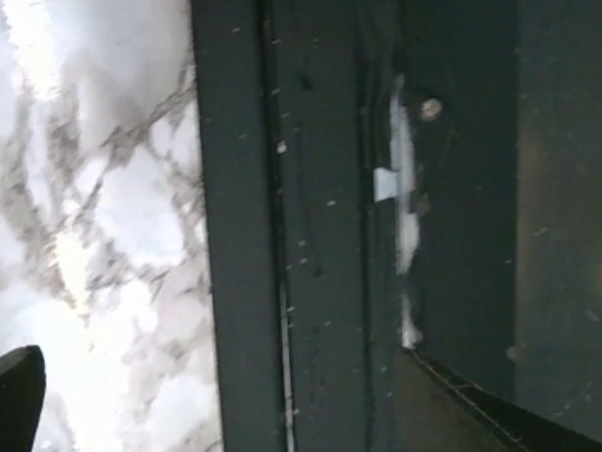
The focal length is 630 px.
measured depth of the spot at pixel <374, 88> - 313 millimeters
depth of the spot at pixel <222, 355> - 316 millimeters
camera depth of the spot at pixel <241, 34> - 298 millimeters
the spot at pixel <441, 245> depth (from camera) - 330 millimeters
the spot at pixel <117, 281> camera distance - 298 millimeters
